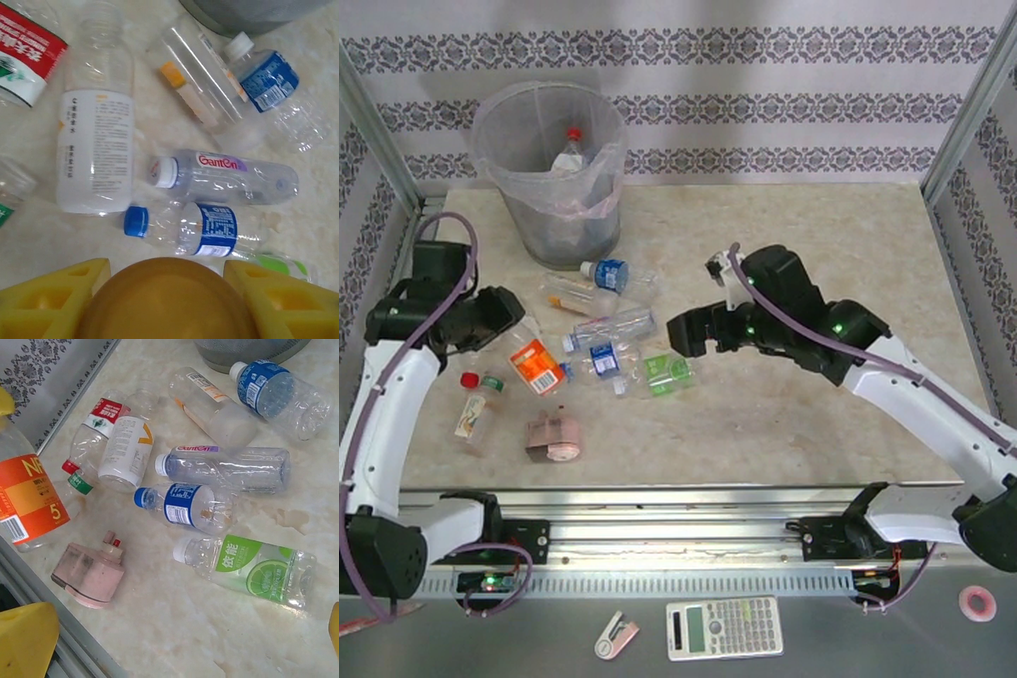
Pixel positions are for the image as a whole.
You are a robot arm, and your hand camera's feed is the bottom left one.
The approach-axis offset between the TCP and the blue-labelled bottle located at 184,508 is 24 cm.
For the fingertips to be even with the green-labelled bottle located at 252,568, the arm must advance 16 cm.
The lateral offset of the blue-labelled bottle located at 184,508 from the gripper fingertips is 1 cm to the left.
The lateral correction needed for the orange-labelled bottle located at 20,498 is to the left.
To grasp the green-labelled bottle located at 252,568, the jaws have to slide right.
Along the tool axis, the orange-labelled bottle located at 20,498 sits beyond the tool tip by 17 cm.
